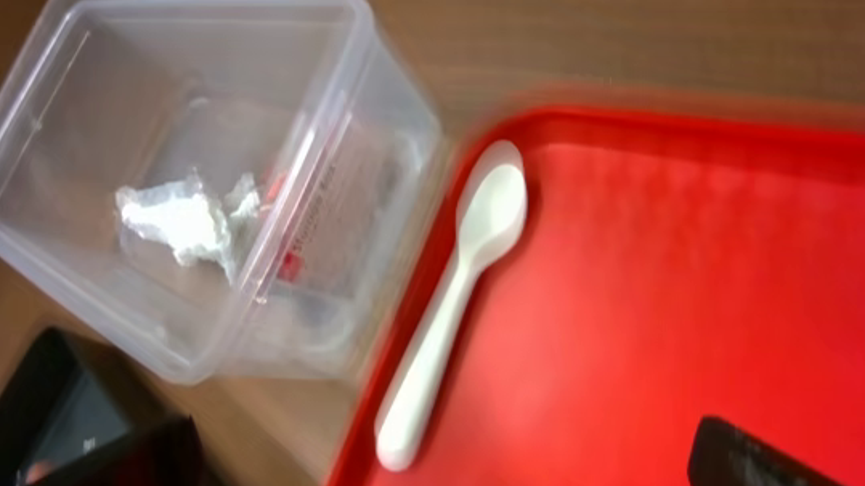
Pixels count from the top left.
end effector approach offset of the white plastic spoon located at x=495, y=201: 0.176 meters
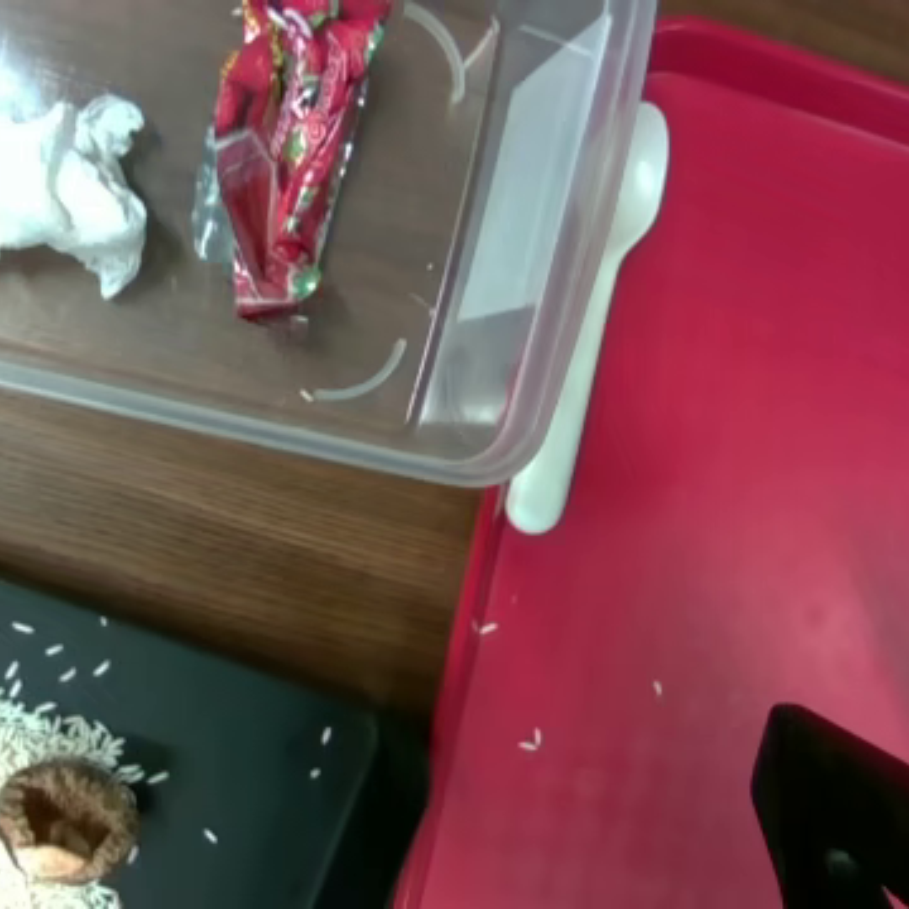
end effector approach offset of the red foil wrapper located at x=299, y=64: 0.224 meters
